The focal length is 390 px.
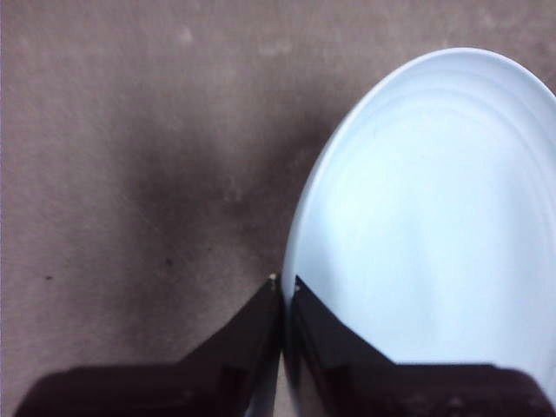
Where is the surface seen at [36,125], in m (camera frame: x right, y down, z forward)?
(-0.183, -0.062, 0.291)

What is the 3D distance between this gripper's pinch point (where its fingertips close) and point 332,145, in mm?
53

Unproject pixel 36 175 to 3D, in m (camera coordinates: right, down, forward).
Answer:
(-0.174, -0.024, 0.279)

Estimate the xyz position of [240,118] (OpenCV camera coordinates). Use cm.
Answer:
(-3.7, -7.6, 32.8)

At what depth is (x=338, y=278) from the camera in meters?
0.159

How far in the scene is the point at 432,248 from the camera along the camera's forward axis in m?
0.185

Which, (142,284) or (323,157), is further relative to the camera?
(142,284)

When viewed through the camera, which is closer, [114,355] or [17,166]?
[114,355]

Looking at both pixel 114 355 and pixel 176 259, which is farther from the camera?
pixel 176 259

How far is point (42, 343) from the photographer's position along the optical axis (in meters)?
0.244

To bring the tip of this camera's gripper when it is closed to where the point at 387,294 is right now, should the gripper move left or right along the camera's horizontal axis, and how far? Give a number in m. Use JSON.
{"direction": "right", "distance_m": 0.045}

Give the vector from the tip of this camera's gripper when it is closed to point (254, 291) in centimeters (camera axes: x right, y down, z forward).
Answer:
(-2.2, 3.2, 14.8)

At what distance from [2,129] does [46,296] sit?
0.128 m

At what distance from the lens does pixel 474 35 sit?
420mm

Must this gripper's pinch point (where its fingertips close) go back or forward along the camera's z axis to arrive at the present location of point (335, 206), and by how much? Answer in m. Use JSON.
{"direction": "forward", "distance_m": 0.027}

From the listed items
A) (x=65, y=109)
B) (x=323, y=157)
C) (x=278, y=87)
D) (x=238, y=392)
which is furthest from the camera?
(x=278, y=87)

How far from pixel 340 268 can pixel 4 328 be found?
0.714ft

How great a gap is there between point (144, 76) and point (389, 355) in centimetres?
28.1

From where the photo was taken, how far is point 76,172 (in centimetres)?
28.5

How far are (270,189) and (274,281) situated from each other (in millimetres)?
190

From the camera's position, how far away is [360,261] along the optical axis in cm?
16.6

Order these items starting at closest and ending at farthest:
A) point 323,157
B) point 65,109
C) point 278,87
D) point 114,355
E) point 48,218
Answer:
1. point 323,157
2. point 114,355
3. point 48,218
4. point 65,109
5. point 278,87

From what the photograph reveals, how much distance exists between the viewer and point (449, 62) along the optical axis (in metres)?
0.173

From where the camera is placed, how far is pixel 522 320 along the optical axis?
0.206 meters

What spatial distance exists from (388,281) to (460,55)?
104 millimetres

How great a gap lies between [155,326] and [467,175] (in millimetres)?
208

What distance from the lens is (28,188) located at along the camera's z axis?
275 mm
